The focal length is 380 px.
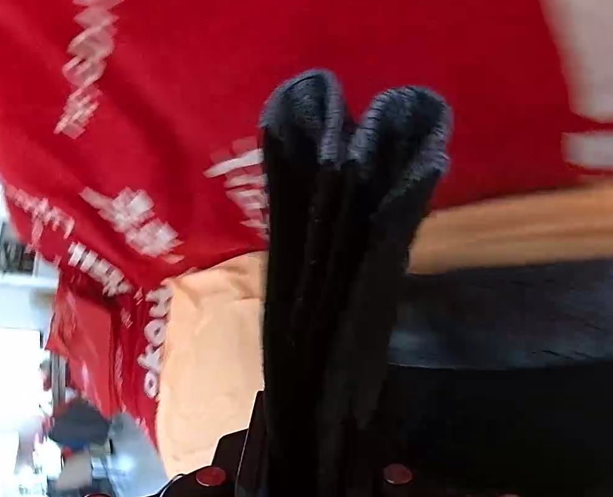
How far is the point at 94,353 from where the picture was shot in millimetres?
1364

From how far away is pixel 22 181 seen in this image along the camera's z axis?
2.039ft

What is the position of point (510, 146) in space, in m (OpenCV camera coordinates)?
(0.132, -0.071, 0.220)

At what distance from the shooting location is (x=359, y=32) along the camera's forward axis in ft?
0.63

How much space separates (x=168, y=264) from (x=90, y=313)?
0.87 meters

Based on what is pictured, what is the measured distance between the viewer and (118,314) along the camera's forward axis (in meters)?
1.33

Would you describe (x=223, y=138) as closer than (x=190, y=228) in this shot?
Yes

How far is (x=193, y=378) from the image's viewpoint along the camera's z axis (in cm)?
66.6

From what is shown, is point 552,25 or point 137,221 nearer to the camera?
point 552,25

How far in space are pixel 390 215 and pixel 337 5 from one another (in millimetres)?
165

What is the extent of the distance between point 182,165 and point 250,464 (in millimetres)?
388

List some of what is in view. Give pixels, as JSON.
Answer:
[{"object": "pants", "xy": [543, 380]}]

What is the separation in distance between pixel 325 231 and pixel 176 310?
782mm

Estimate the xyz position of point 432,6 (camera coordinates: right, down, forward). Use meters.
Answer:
(0.062, -0.124, 0.156)

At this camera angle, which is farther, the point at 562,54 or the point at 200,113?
the point at 200,113

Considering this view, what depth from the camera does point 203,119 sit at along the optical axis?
326 mm

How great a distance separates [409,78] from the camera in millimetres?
206

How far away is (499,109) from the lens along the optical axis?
0.20 meters
